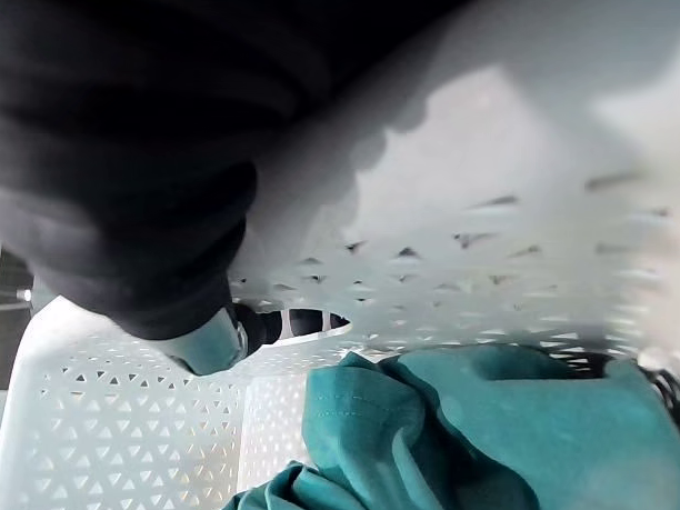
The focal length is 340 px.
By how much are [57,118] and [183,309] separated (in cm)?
4.3

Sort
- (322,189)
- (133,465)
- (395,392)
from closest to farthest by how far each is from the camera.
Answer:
(322,189)
(395,392)
(133,465)

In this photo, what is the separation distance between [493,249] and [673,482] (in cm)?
8.1

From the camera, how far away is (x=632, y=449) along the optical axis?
89 mm

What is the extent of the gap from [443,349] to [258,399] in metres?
0.188

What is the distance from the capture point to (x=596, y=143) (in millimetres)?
48

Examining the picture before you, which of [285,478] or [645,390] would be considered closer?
[645,390]

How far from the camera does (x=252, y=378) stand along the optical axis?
268 millimetres

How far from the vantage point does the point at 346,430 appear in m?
0.118

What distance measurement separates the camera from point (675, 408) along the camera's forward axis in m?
0.096

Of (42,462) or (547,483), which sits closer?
(547,483)

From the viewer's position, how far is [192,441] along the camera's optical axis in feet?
0.751

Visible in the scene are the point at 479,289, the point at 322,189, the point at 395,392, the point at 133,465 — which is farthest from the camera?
the point at 133,465

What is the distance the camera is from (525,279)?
0.079 metres

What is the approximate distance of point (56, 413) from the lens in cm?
17.1

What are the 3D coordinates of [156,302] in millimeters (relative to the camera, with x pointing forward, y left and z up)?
(66, 37, -10)

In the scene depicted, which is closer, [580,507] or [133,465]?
[580,507]

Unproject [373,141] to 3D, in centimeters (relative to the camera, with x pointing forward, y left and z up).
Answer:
(5.4, -0.5, 1.8)

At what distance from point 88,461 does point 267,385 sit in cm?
11.9

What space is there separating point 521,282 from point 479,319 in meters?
0.026

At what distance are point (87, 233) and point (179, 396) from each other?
8.64 inches

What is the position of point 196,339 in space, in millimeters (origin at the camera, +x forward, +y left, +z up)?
(85, 38, -22)

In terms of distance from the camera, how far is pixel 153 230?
0.054m
